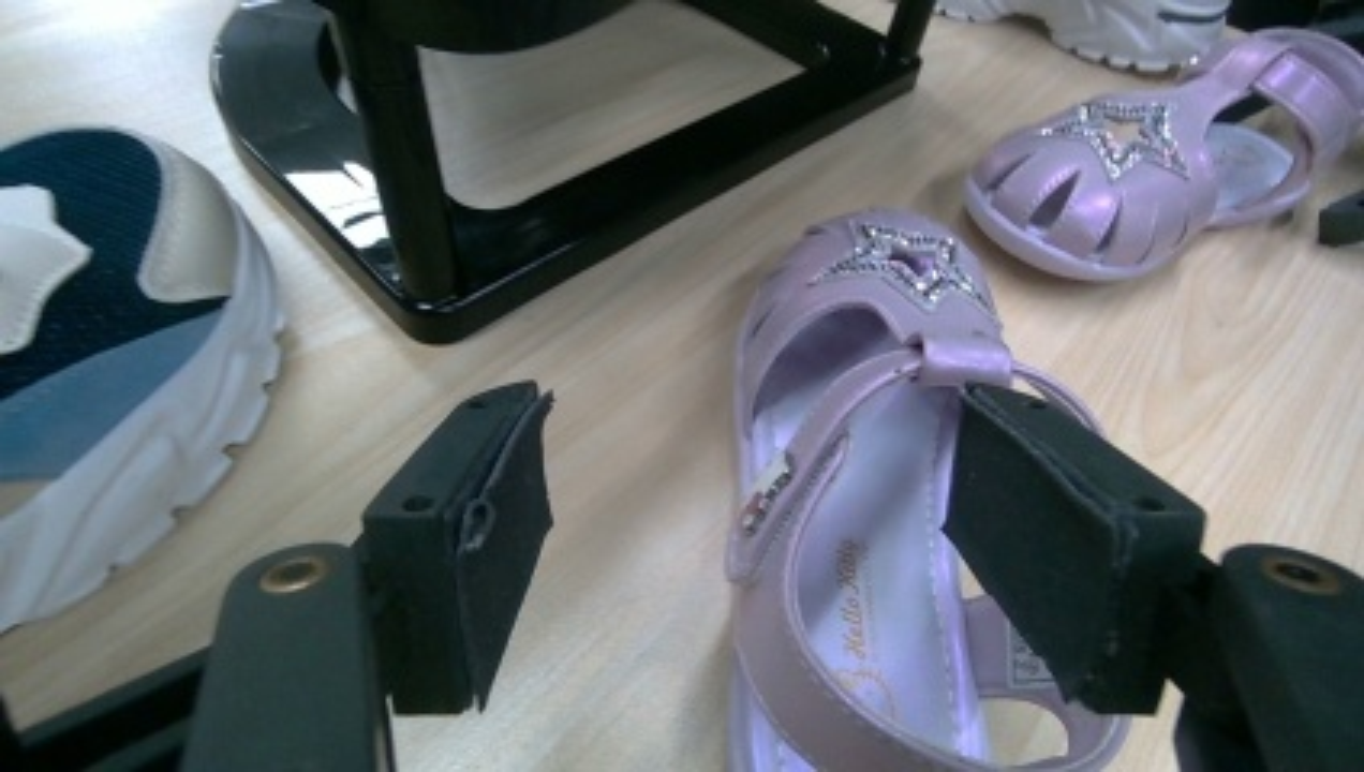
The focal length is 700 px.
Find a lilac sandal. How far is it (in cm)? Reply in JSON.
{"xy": [1092, 201], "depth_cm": 22.3}
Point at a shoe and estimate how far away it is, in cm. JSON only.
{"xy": [139, 313], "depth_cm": 14.9}
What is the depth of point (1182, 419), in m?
0.220
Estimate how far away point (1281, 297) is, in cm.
26.3
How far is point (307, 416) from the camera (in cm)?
18.4
